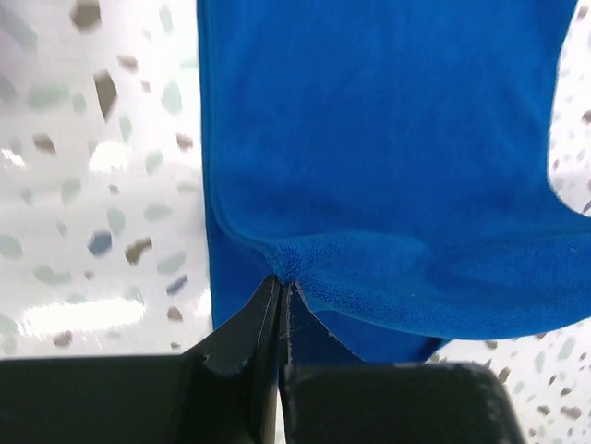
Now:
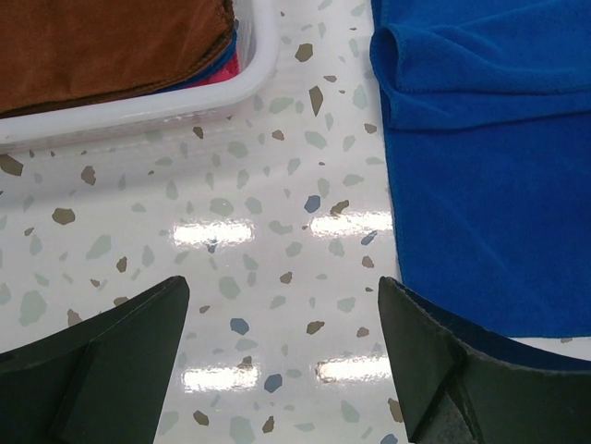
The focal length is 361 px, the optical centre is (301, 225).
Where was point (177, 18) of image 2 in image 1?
out of view
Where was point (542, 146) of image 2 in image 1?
[385, 180]
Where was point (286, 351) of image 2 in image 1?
hidden
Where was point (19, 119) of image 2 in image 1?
out of view
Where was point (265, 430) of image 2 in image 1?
out of view
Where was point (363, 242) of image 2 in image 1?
[169, 290]
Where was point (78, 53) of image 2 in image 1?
out of view
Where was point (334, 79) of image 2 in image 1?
[134, 63]
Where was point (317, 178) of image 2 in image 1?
[106, 207]
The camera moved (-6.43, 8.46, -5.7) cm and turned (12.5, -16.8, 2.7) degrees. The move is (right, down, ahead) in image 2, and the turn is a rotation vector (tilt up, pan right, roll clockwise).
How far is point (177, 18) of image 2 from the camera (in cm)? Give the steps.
Match in image 1: out of view, so can't triangulate
Depth by eye ≈ 26.1 cm
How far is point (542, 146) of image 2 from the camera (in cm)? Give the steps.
Match in image 1: (385, 180)
Lens distortion: small
Without the rotation = (385, 180) rotated by (-12.5, 16.8, -2.7) degrees = (507, 252)
Parallax in y = 252 − 146 = 106 px
Pixels from centre = 252 − 225 = 27 px
Depth = (focal length × move down − pixels from centre × move ahead) ÷ parallax = (361 × 8.46 − 27 × (-5.7)) ÷ 106 = (3054.06 − (-153.9)) ÷ 106 = 3207.96 ÷ 106 = 30.3 cm
